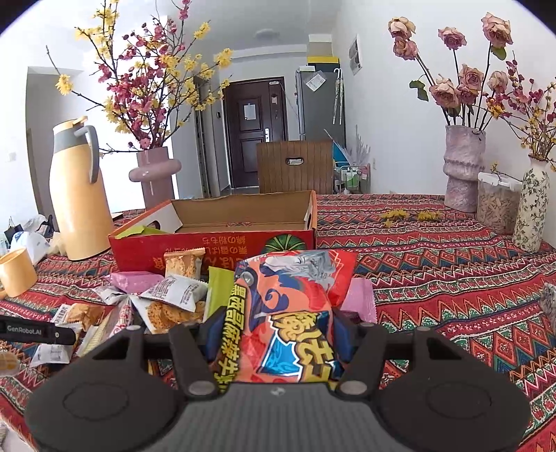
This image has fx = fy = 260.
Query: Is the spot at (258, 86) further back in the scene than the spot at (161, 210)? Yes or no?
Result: yes
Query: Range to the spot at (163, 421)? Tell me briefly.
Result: Somewhere near 4.1 centimeters.
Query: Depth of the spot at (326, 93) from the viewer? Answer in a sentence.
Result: The spot at (326, 93) sits about 264.7 centimeters away.
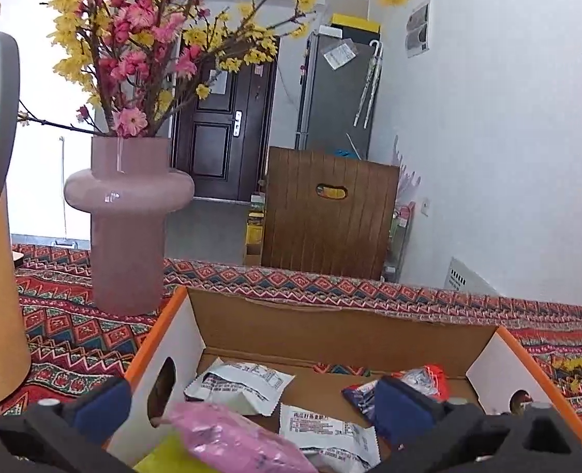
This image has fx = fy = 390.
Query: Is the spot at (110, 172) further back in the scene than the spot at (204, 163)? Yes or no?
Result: no
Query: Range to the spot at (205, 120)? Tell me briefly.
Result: Somewhere near 447.5 centimeters.
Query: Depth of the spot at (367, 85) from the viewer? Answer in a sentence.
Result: The spot at (367, 85) sits about 284.5 centimeters away.
